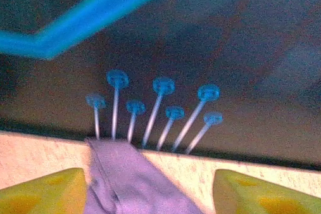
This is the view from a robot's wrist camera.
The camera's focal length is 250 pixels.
> How much should the claw move across and up or down to aim at the t-shirt at x=133, y=192? Use centimetres. Answer in JSON. Count right and up as positive.
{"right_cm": -1.7, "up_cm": -14.6}
> Would a 30 centimeters advance of the TCP along its approach vector fall short of the t-shirt at x=133, y=192? Answer in JSON.
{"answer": false}
